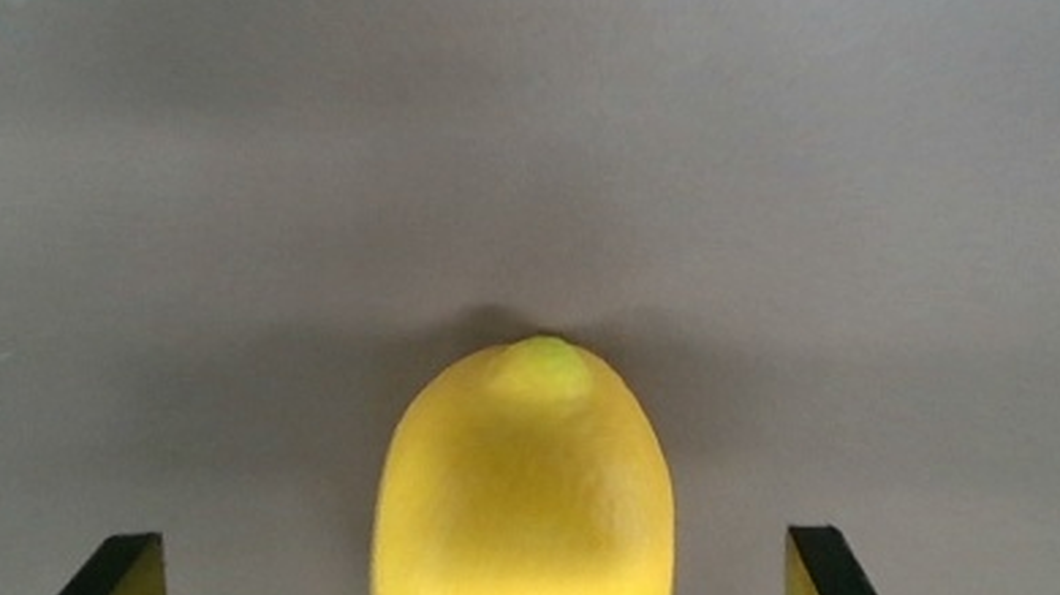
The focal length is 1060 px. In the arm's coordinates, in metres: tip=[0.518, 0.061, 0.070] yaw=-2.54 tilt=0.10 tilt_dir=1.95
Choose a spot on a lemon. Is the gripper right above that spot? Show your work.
Lemon: pixel (525, 585)
Where the gripper would land: (488, 452)
Gap right in the picture ~ 0.007 m
Gap up in the picture ~ -0.022 m
Picture right, in the arm's axes = (cos(yaw), sin(yaw)) = (cos(-2.54), sin(-2.54)) = (-0.824, -0.566)
Picture up, in the arm's axes = (-sin(yaw), cos(yaw)) = (0.566, -0.824)
Move = gap right * picture right + gap up * picture up = 0.007 * (-0.824, -0.566) + (-0.022) * (0.566, -0.824) = (-0.018, 0.014) m
Goal = tip + move = (0.518, 0.061) + (-0.018, 0.014) = (0.500, 0.075) m
Distance to move = sqrt((-0.018)**2 + 0.014**2) = 0.023 m
Lined up (within 0.02 m)? 0.023 >= 0.02, so no
